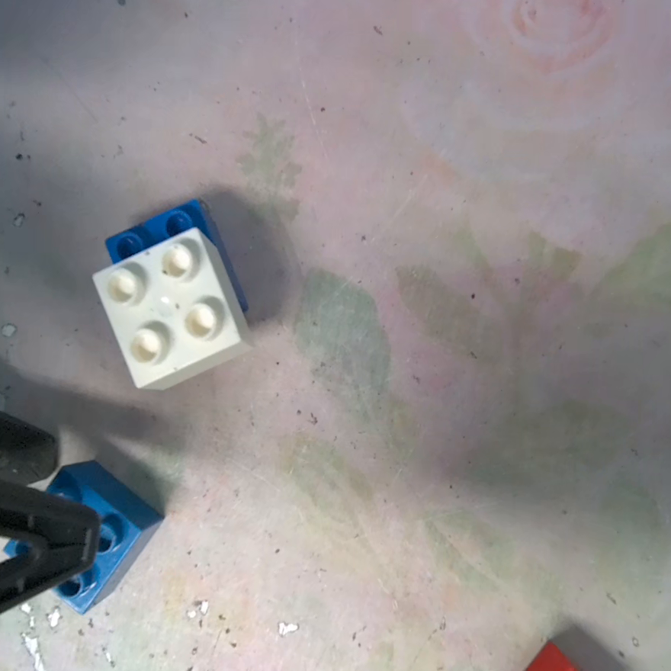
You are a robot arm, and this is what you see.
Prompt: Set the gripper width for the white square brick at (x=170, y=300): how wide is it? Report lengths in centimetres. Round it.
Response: 3cm

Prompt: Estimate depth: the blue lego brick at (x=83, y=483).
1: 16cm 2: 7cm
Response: 1

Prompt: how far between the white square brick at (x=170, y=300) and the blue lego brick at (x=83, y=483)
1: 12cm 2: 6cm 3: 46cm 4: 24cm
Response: 2

